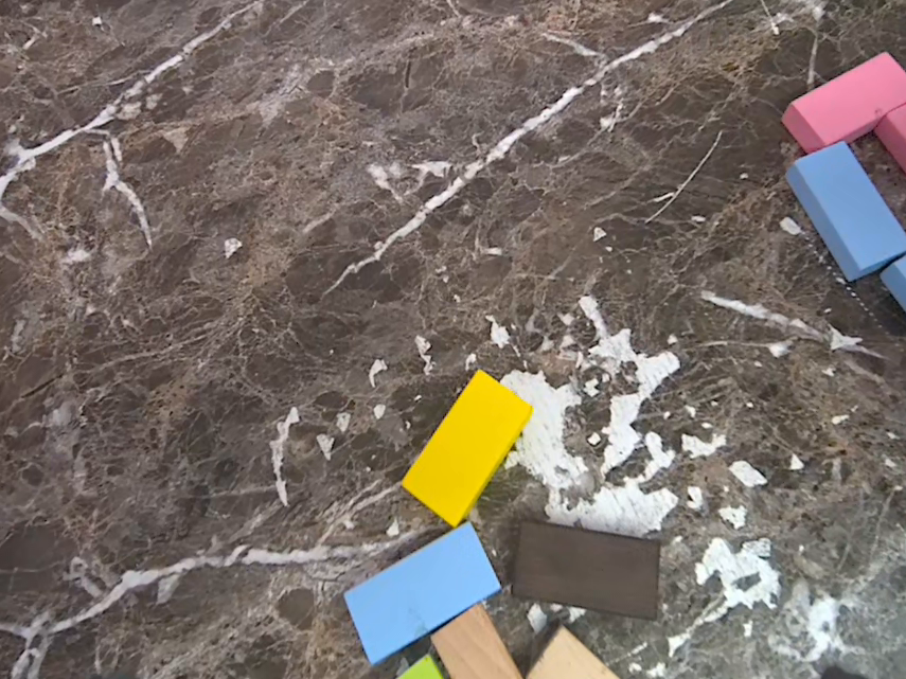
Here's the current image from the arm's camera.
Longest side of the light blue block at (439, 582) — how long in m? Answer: 0.059 m
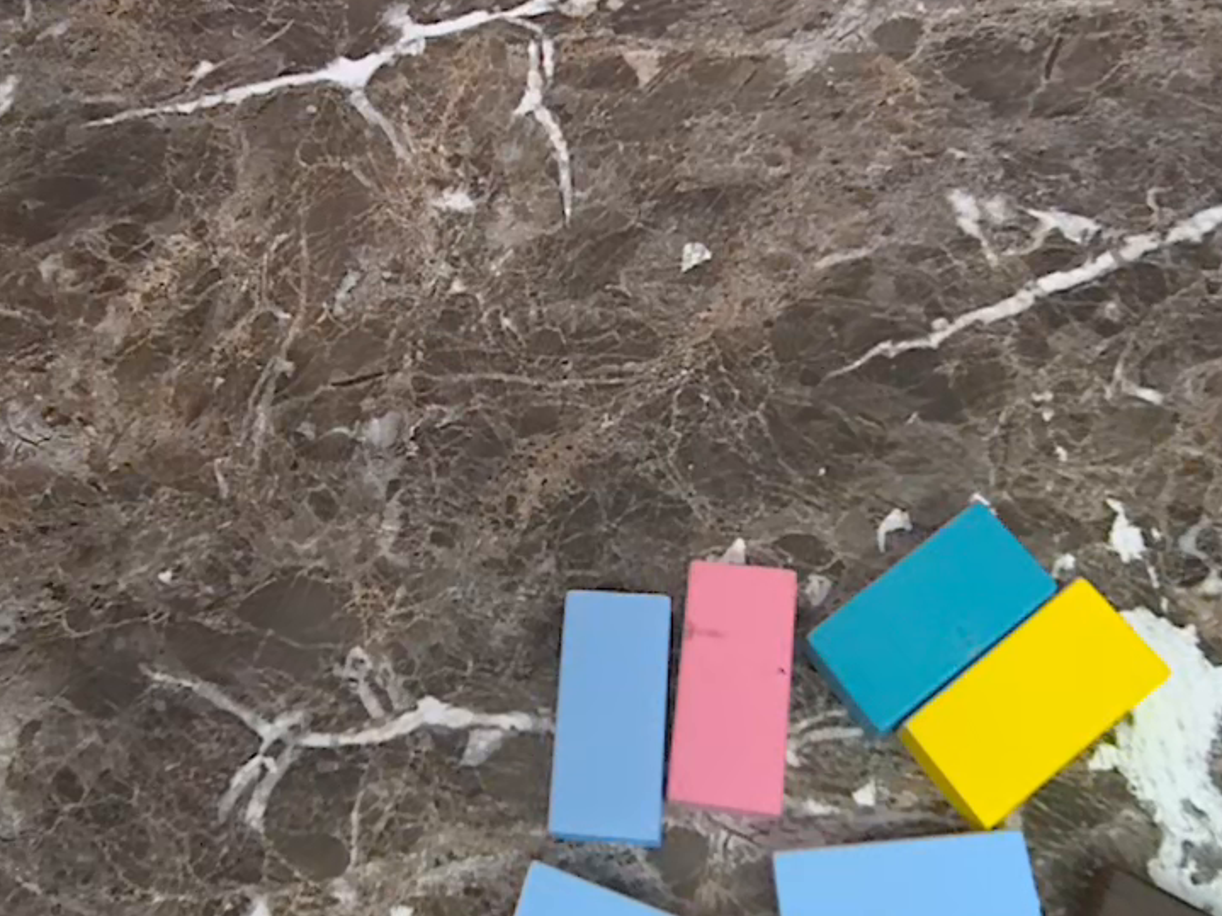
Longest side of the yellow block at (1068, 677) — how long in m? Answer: 0.062 m
